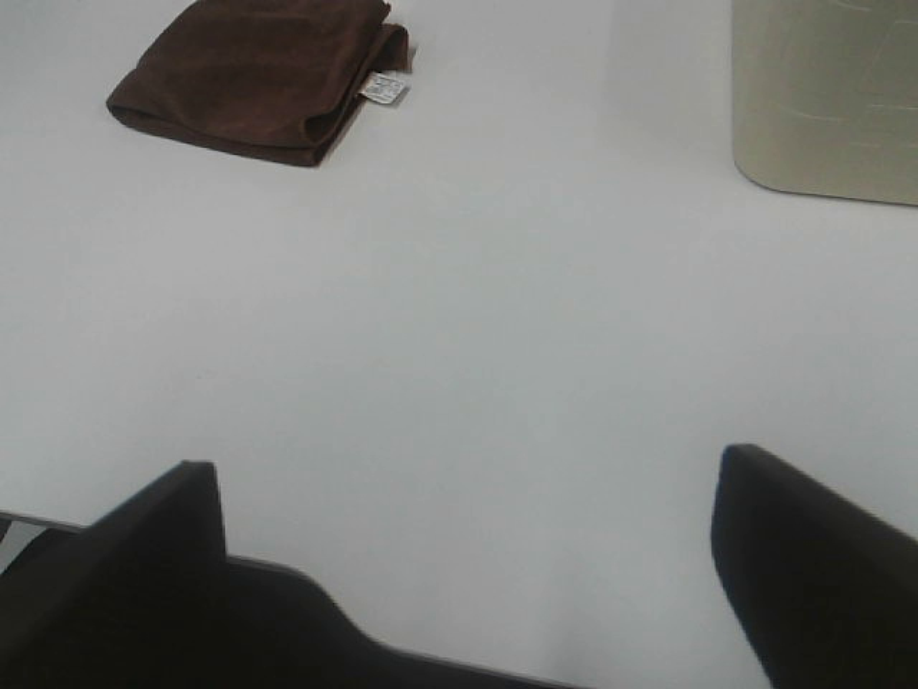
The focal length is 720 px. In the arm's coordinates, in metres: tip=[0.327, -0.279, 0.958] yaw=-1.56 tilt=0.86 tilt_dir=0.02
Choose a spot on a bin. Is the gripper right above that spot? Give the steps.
Bin: at (825, 94)
Where the gripper would land: (451, 633)
Gap right in the image ≈ 0.182 m
Gap up in the image ≈ 0.233 m
Image right, in the arm's axes = (cos(yaw), sin(yaw)) = (cos(-1.56), sin(-1.56)) = (0.011, -1.000)
Image up, in the arm's axes = (-sin(yaw), cos(yaw)) = (1.000, 0.011)
Move = gap right × image right + gap up × image up = 0.182 × (0.011, -1.000) + 0.233 × (1.000, 0.011) = (0.235, -0.179) m
New position = tip + move = (0.327, -0.279) + (0.235, -0.179) = (0.562, -0.458) m
Distance to move = √(0.235² + (-0.179)²) = 0.295 m
Lined up (within 0.02 m)? 0.295 ≥ 0.02, so no
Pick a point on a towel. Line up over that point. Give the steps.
Towel: at (260, 73)
Where the gripper would land: (451, 633)
Gap right in the image ≈ -0.129 m
Gap up in the image ≈ 0.353 m
Image right, in the arm's axes = (cos(yaw), sin(yaw)) = (cos(-1.56), sin(-1.56)) = (0.011, -1.000)
Image up, in the arm's axes = (-sin(yaw), cos(yaw)) = (1.000, 0.011)
Move = gap right × image right + gap up × image up = -0.129 × (0.011, -1.000) + 0.353 × (1.000, 0.011) = (0.352, 0.133) m
New position = tip + move = (0.327, -0.279) + (0.352, 0.133) = (0.679, -0.146) m
Distance to move = √(0.352² + 0.133²) = 0.376 m
Lined up to begin with (within 0.02 m)? 0.376 ≥ 0.02, so no
